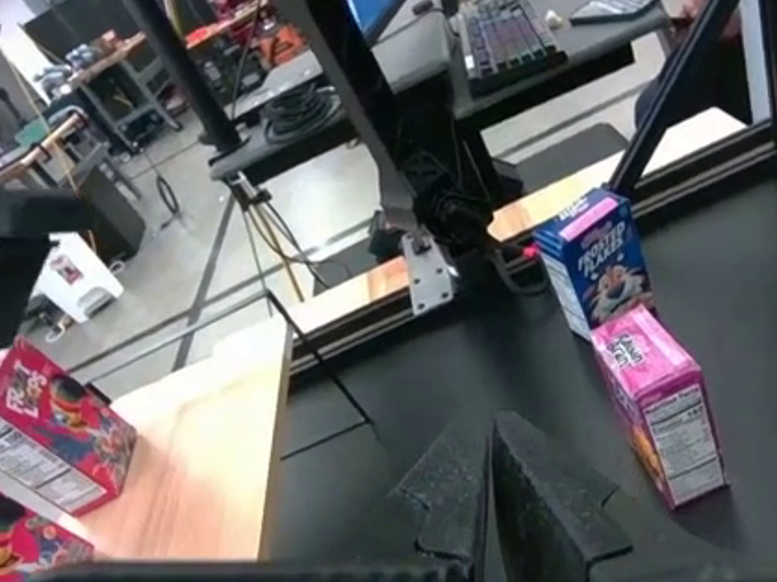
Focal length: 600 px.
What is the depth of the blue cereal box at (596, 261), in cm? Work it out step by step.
Real size: about 8.1 cm
Edges: (550, 281), (639, 243)
Size in pixels = sqrt((639 - 550)^2 + (281 - 243)^2) = 97 px
Depth = focal length * real size / size in pixels = 600 * 8.1 / 97 = 50.1 cm
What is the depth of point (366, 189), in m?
3.091
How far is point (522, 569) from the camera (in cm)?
8.1
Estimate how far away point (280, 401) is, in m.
0.455
